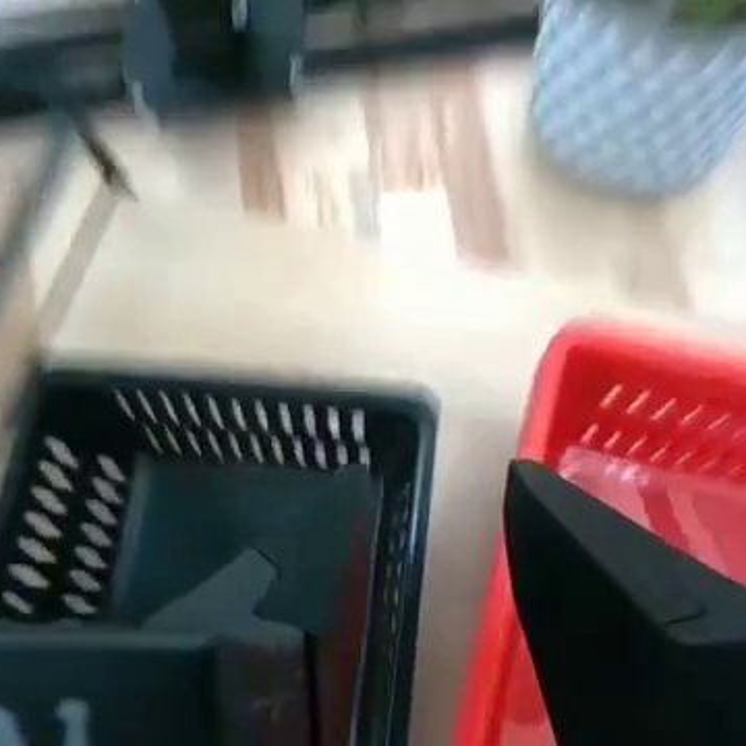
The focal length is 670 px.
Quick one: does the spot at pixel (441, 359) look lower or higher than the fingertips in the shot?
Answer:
Higher
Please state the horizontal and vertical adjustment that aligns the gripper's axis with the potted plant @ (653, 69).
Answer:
Right 130 millimetres / up 83 millimetres
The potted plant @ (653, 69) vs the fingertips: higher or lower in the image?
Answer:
Higher
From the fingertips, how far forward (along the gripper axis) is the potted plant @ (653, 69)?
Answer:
266 millimetres
